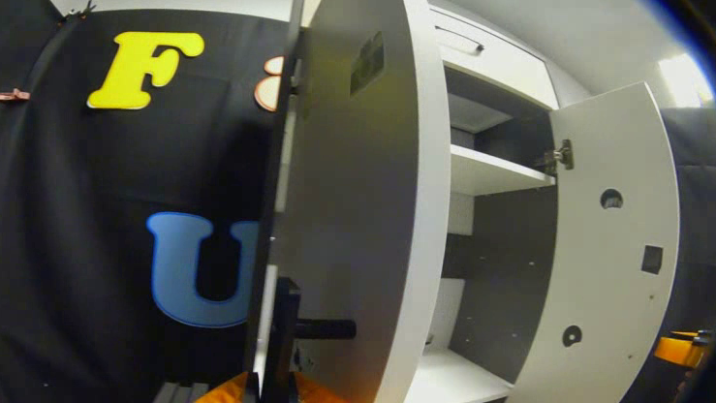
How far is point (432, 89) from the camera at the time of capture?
0.411 ft

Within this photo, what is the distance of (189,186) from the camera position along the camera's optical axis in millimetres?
657

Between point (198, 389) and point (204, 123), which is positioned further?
point (204, 123)

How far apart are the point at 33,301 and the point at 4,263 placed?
0.476 feet

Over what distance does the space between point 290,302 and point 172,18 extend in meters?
1.04

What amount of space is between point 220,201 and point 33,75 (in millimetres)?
732

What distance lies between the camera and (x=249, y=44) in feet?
2.55

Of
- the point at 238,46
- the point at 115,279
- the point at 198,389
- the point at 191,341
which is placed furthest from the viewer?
the point at 238,46

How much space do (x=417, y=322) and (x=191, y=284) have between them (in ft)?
2.30

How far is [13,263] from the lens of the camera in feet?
1.28

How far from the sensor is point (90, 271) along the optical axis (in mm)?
520

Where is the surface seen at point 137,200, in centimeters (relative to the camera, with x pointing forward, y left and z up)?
(59.5, 51.3, 1.5)

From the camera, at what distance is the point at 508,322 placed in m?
0.58

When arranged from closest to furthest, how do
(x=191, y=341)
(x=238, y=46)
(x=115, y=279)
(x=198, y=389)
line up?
(x=198, y=389) → (x=115, y=279) → (x=191, y=341) → (x=238, y=46)

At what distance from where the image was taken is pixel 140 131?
60.8 centimetres

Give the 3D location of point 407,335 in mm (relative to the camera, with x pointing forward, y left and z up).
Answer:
(105, -21, -55)

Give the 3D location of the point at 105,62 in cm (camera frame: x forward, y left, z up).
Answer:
(56.5, 64.6, 47.6)

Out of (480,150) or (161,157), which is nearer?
(161,157)

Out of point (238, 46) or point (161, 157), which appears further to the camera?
point (238, 46)

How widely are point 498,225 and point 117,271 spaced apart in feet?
3.04

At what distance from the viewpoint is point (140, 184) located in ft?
1.97

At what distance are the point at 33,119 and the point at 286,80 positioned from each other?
73.5 centimetres

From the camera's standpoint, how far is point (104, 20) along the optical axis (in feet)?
1.85
